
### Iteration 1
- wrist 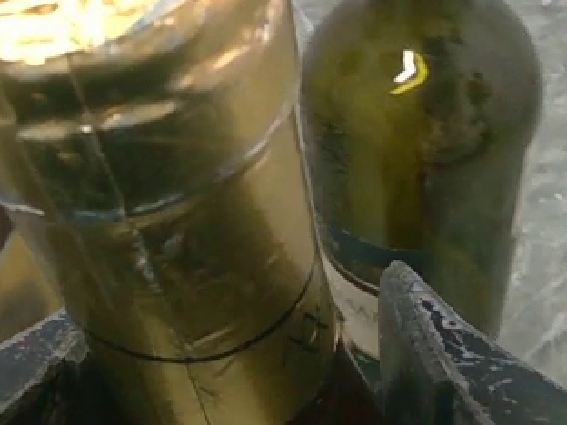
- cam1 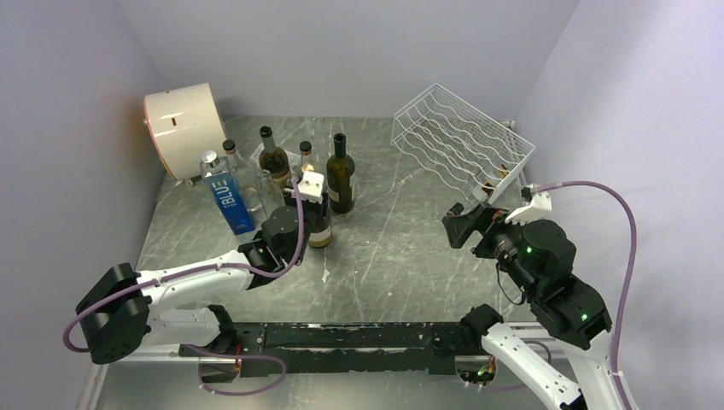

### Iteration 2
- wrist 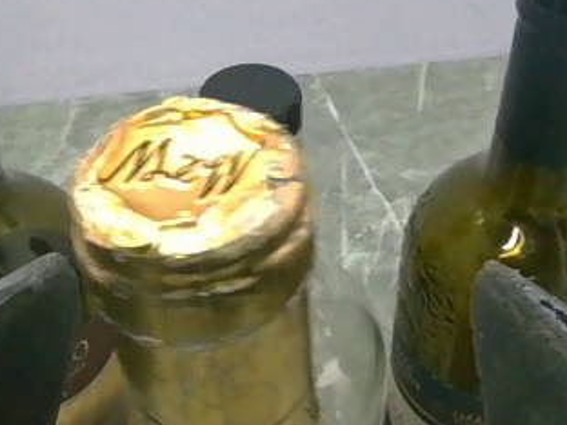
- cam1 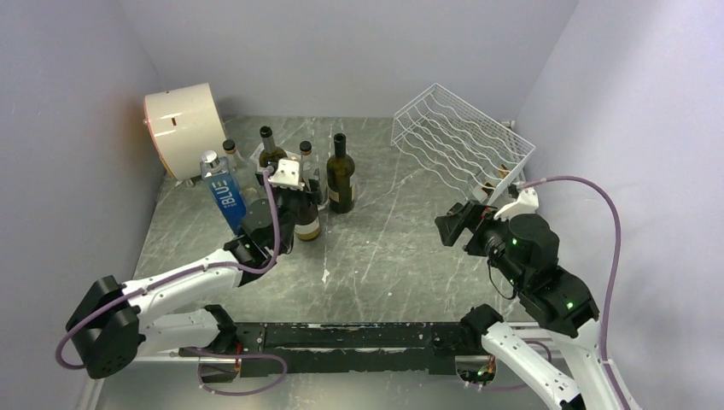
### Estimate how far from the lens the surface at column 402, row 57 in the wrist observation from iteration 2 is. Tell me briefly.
Estimated at 25.1 inches.

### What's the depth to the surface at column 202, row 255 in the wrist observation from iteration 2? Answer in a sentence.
It's about 3.3 inches away.

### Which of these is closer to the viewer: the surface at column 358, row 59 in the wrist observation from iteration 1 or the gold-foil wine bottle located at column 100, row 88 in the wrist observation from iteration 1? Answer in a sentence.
The gold-foil wine bottle located at column 100, row 88 in the wrist observation from iteration 1 is closest.

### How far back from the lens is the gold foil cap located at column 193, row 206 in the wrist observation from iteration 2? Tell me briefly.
3.4 inches or so.

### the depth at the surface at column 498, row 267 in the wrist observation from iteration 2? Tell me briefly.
Around 5.4 inches.

